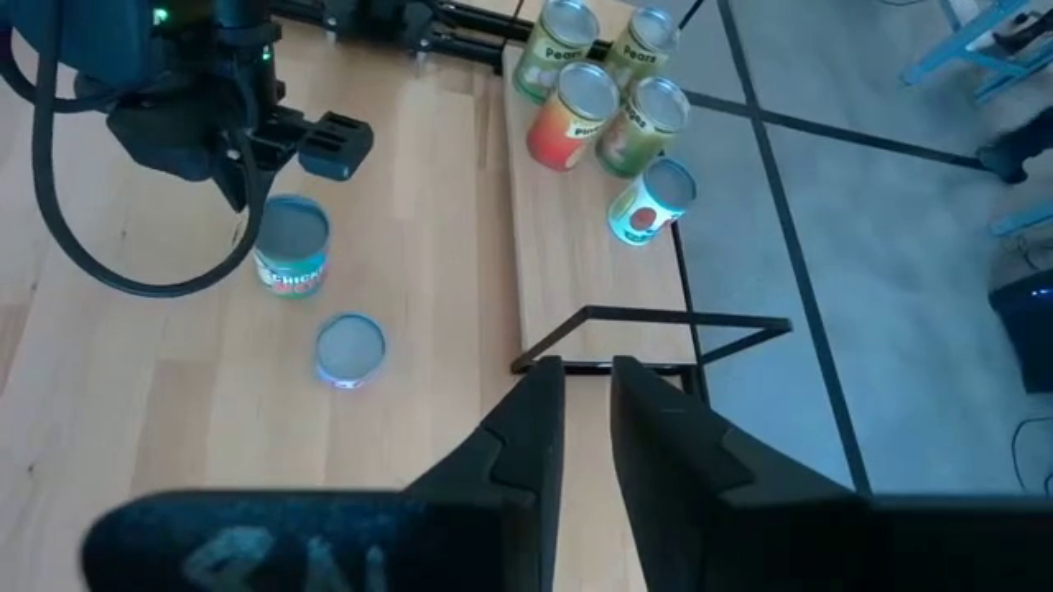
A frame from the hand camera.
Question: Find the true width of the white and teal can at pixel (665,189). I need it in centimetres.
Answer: approximately 5.9 centimeters

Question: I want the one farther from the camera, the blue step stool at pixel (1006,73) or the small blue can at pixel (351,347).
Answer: the blue step stool

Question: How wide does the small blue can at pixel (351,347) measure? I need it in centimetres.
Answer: approximately 6.0 centimeters

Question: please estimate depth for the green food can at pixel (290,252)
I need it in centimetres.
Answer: approximately 43.6 centimeters

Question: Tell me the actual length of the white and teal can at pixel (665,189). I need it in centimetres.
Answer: approximately 10.3 centimeters

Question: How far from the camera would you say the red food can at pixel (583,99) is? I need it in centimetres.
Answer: approximately 53.7 centimeters

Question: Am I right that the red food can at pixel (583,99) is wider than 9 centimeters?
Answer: no

